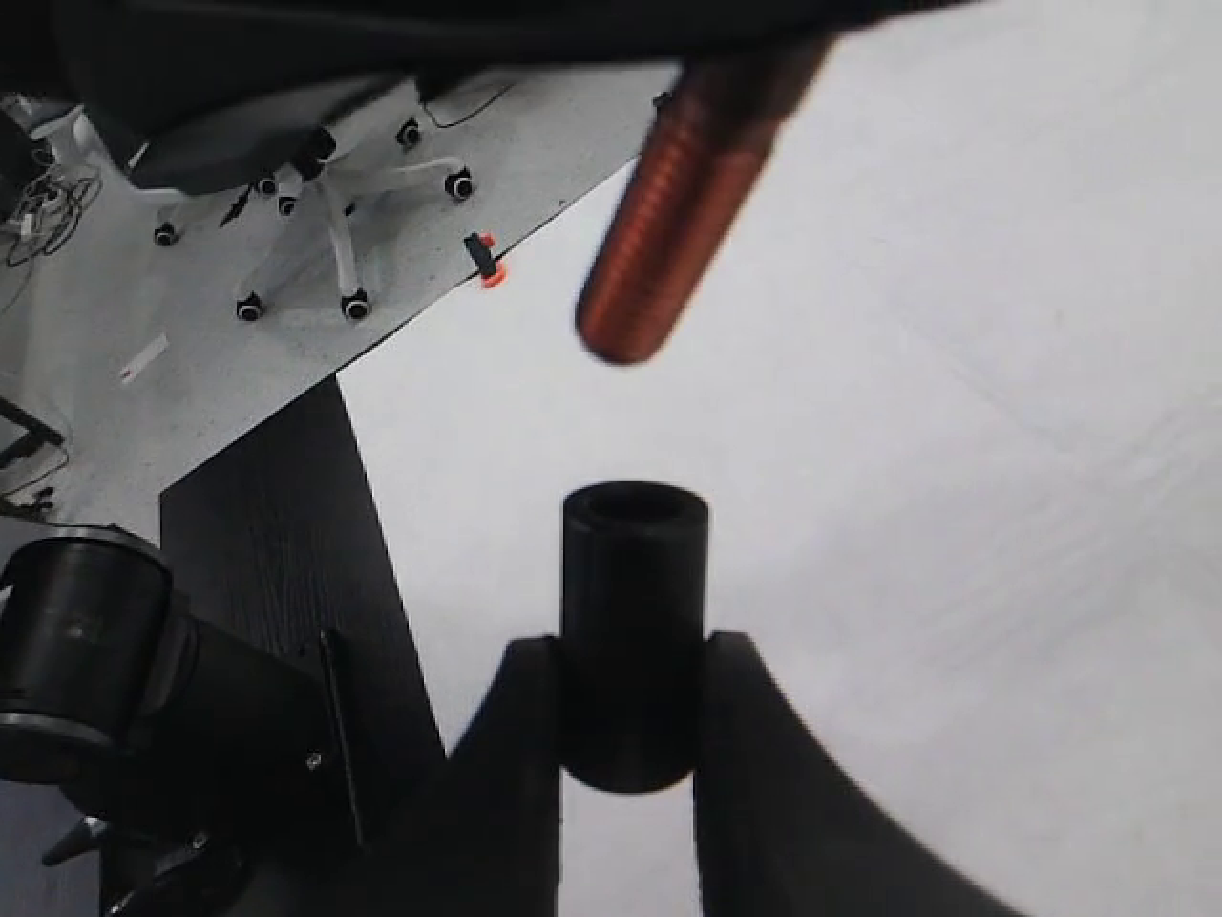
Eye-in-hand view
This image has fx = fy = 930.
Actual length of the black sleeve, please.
About 0.038 m, I think.

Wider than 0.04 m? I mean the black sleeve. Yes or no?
No

